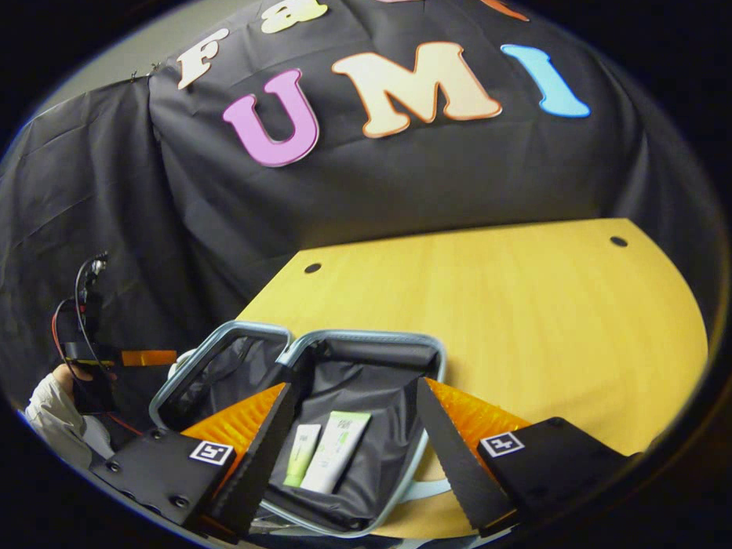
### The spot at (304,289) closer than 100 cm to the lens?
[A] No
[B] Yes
B

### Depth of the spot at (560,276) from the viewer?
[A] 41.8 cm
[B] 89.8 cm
A

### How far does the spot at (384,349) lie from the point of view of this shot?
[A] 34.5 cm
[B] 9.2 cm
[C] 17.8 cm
A

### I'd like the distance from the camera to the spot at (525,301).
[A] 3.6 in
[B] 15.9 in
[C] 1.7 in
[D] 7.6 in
B

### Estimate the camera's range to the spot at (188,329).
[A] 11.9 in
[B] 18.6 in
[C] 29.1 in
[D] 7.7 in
C

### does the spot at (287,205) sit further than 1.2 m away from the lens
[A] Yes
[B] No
B

